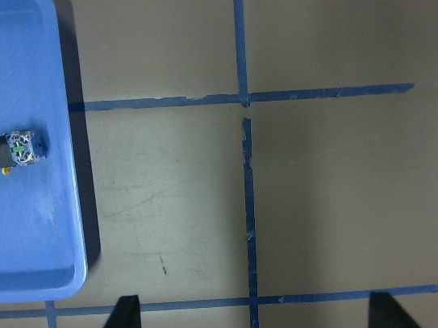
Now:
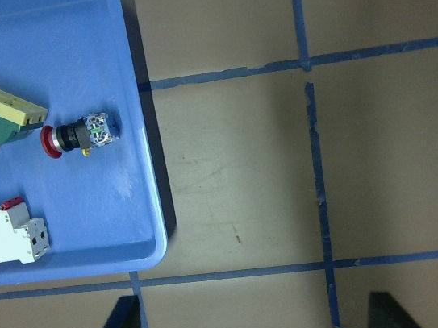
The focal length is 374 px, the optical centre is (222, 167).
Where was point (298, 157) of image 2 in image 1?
[230, 191]
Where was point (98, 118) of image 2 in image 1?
[22, 137]
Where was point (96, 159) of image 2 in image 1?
[18, 179]
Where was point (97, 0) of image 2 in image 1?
[33, 12]
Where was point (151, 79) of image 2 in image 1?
[85, 100]
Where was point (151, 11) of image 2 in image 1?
[90, 31]
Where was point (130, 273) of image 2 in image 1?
[46, 302]
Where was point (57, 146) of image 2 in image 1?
out of view
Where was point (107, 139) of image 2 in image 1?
[31, 159]
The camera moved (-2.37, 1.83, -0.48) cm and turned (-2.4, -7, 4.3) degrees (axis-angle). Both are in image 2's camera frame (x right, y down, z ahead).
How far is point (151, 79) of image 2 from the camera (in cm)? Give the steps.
In image 1: (85, 100)
Lens distortion: small
Corrected for the turn = (85, 100) rotated by (2.4, 7, -4.3) degrees = (129, 95)
Disparity in x = 129 - 151 = -22 px
Pixels from centre = 129 - 222 = -93 px
Depth = (focal length * move right - pixels from centre * move ahead) / disparity = (374 * (-2.37) - (-93) * (-0.48)) / (-22) = (-886.38 - 44.64) / (-22) = -931.02 / (-22) = 42.3 cm
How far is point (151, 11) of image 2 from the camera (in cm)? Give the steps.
In image 1: (90, 31)
Lens distortion: small
Corrected for the turn = (90, 31) rotated by (2.4, 7, -4.3) degrees = (128, 27)
Disparity in x = 128 - 151 = -23 px
Pixels from centre = 128 - 222 = -94 px
Depth = (focal length * move right - pixels from centre * move ahead) / disparity = (374 * (-2.37) - (-94) * (-0.48)) / (-23) = (-886.38 - 45.12) / (-23) = -931.5 / (-23) = 40.5 cm
